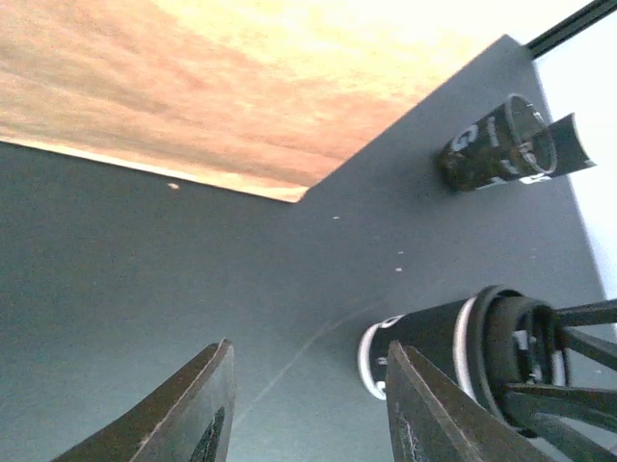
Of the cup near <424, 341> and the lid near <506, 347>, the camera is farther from the cup.
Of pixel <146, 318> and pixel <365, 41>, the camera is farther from pixel <146, 318>.
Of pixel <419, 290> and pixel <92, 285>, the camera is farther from pixel <419, 290>.
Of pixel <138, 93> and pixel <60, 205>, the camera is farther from pixel <60, 205>.
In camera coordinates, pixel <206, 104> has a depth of 18.1 centimeters.
